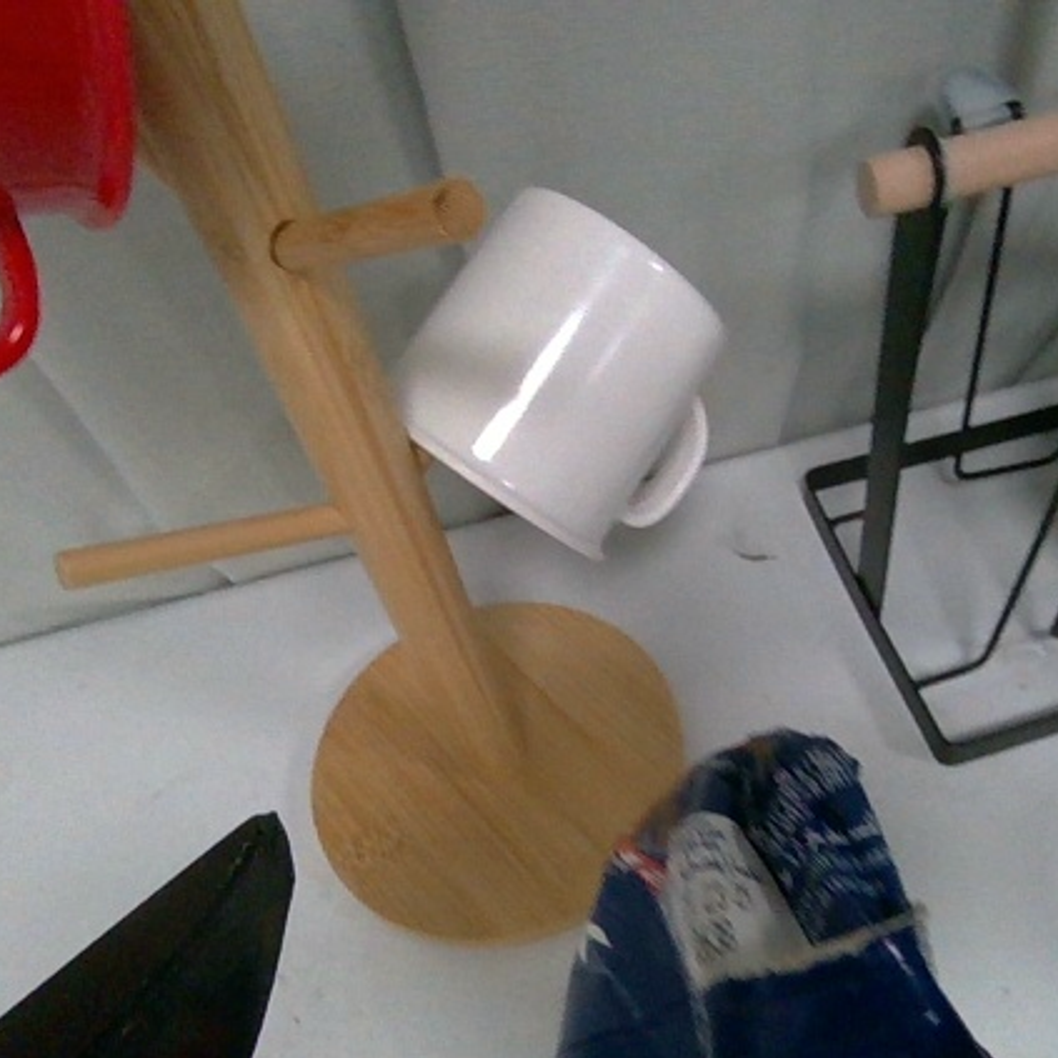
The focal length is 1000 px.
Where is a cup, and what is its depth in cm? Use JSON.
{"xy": [551, 373], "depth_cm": 22.4}
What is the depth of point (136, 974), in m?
0.074
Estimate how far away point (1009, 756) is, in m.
0.323
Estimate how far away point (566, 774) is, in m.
0.326
